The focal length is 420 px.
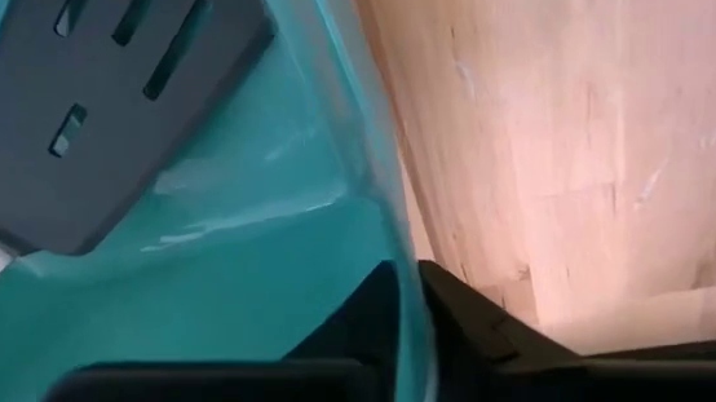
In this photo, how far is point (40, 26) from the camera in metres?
0.141

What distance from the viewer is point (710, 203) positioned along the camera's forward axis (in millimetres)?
190

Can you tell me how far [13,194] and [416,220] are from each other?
0.171 metres

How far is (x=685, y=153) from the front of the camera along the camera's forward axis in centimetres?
17.8

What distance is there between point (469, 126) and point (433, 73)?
0.094 feet

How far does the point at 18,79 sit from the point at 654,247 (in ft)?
0.926

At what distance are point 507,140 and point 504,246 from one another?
0.195 feet

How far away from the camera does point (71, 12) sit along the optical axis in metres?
0.138

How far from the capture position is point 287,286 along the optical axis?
0.553 ft

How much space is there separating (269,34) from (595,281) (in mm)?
203

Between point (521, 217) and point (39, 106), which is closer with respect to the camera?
point (39, 106)

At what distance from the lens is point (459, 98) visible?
0.577 feet

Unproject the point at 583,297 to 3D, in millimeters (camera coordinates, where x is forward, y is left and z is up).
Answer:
(228, -126, -54)

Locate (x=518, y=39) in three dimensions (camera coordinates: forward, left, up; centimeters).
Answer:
(16.1, -6.3, 6.3)

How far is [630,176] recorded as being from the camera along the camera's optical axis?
0.614 feet

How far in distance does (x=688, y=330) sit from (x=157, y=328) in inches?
11.14

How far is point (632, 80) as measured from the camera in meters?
0.165

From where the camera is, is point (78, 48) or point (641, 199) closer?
point (78, 48)

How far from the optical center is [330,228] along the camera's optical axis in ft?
0.586

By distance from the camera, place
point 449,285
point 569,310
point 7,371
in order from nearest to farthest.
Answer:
point 449,285 < point 7,371 < point 569,310

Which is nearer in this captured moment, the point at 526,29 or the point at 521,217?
the point at 526,29

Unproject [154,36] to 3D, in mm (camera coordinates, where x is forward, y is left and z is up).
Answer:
(140, 67, 54)

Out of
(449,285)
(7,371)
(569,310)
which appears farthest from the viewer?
(569,310)
